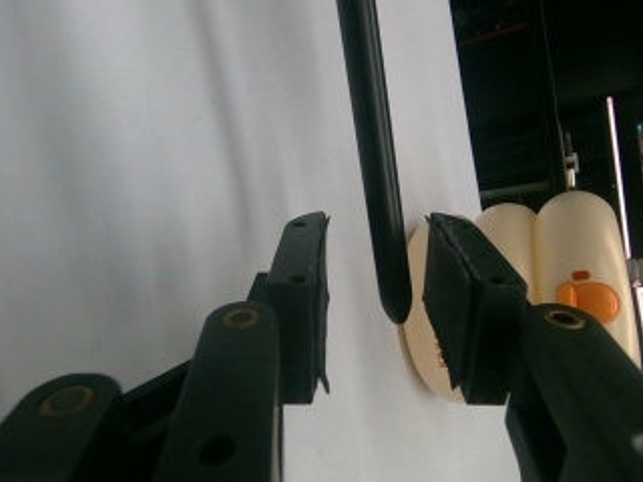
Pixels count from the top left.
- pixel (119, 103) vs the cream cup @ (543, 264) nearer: pixel (119, 103)
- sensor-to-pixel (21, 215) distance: 80 mm
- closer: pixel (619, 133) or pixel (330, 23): pixel (330, 23)
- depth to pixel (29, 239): 81 mm
